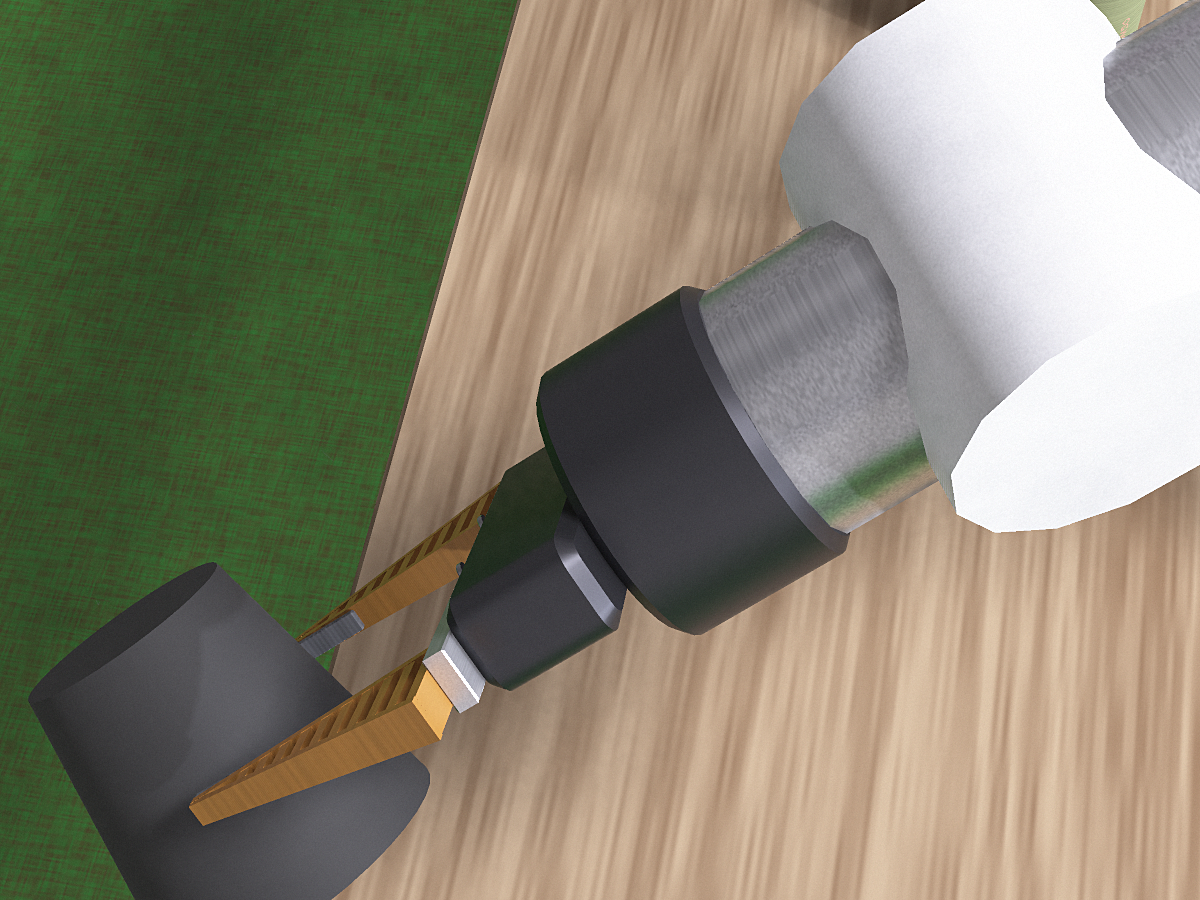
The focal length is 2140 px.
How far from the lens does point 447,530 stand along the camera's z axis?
1.938ft

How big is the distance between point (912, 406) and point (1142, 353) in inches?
2.04

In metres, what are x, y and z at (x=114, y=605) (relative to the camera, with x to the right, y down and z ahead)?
(-0.409, 0.131, 1.803)

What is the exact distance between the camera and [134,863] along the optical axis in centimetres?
52.9

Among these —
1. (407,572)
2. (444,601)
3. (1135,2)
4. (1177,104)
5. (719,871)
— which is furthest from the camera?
(1135,2)

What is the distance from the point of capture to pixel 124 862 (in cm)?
53.3

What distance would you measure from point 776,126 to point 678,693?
0.254 m

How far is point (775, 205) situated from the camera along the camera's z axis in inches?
32.65

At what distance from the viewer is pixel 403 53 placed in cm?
214.1

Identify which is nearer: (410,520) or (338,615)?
(338,615)

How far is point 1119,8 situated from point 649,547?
0.419 metres

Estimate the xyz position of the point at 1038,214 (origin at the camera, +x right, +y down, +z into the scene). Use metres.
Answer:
(0.092, -0.049, 0.448)

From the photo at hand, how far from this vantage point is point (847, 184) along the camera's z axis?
0.480 metres

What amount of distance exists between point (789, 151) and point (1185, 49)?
0.093 meters

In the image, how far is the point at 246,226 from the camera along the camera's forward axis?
2.023 m

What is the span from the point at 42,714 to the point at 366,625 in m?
0.094

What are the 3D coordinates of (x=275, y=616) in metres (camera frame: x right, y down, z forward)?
(-0.272, 0.140, 1.795)

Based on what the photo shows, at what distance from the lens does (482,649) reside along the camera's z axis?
18.82 inches

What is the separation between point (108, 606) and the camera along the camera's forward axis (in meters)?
1.802

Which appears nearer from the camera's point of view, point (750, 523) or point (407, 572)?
point (750, 523)

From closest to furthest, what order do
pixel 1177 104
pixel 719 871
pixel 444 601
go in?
pixel 1177 104, pixel 719 871, pixel 444 601

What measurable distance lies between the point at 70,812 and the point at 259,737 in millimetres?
1246

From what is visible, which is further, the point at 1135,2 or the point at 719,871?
the point at 1135,2
